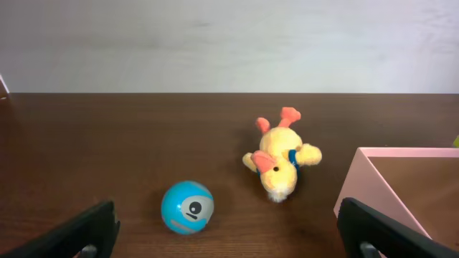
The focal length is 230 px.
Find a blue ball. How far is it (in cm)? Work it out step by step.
Position in the image: (187, 205)
Edge pixels: (161, 207), (213, 207)
Size in pixels = 213 - 161 = 52 px
Physical size ≈ 5.5 cm
Distance = focal length · physical size / size in pixels = 230 · 5.5 / 52 = 24.3 cm
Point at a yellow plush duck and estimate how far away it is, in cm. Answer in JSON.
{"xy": [284, 154], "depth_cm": 32.7}
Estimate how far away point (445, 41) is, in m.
0.583
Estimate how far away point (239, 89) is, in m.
0.620
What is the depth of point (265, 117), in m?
0.512
